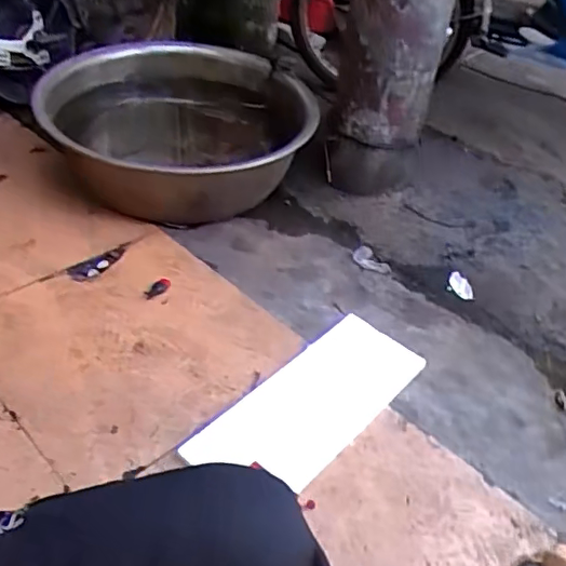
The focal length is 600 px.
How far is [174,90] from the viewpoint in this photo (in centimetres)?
177.2

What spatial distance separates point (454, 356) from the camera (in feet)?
3.899

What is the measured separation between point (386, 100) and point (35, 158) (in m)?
0.914

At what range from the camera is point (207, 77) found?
5.688ft

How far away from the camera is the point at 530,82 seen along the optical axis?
7.477ft

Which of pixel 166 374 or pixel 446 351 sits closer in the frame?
pixel 166 374

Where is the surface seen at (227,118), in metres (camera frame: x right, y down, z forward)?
(-0.157, -0.466, 1.705)

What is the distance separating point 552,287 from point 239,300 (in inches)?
28.77

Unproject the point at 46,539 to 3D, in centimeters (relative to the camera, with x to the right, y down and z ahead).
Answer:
(-16.0, 17.4, 40.8)

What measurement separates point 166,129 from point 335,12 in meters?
0.903

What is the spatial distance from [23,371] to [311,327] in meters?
0.532

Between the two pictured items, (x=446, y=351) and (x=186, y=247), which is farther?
(x=186, y=247)

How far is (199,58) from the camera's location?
5.617 feet

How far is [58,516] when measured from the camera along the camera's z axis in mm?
424

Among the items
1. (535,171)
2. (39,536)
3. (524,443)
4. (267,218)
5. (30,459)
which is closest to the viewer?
(39,536)

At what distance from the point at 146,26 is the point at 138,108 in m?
0.569

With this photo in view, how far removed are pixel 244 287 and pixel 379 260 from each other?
0.351 m

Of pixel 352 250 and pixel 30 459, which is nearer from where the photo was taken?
pixel 30 459

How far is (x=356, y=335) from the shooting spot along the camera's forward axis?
1.180m

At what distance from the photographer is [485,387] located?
1.136 m

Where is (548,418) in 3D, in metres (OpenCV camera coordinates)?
(0.480, 0.245, 1.090)

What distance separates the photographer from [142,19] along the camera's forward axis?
2.162m

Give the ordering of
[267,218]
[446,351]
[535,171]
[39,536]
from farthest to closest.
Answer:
[535,171]
[267,218]
[446,351]
[39,536]
